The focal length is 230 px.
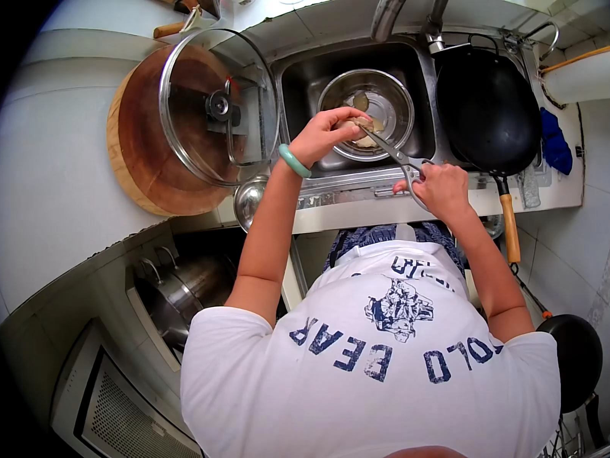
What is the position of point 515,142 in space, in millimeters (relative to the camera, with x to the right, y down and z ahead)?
(553, -241, 401)

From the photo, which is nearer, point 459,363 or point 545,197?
point 459,363

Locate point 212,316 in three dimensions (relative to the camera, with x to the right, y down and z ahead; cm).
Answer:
(-11.6, 10.5, 25.7)

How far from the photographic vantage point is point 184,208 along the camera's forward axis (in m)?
0.413

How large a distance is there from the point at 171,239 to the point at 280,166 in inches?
30.28

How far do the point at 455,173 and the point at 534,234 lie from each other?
0.849 meters

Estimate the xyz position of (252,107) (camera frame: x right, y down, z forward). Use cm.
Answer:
(-15.2, -32.5, 56.0)

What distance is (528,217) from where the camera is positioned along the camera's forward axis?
0.689 m

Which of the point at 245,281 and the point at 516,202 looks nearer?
the point at 245,281

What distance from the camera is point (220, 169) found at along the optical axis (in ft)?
1.632

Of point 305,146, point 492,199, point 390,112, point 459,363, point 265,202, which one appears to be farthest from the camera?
point 390,112

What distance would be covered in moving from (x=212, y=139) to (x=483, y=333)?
58.7cm

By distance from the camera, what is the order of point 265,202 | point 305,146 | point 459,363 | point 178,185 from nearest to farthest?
point 459,363
point 305,146
point 265,202
point 178,185

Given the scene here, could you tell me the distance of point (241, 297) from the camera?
0.358 m

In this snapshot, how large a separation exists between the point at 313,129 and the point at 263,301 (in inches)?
11.05

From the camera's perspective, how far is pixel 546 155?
34.5 cm

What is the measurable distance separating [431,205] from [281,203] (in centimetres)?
23.5

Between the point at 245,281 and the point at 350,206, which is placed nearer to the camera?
the point at 245,281

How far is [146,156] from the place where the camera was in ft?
1.039

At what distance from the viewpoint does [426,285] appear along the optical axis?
0.859ft

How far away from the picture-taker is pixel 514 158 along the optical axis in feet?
1.258

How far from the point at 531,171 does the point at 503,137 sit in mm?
123

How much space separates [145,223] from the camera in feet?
1.276
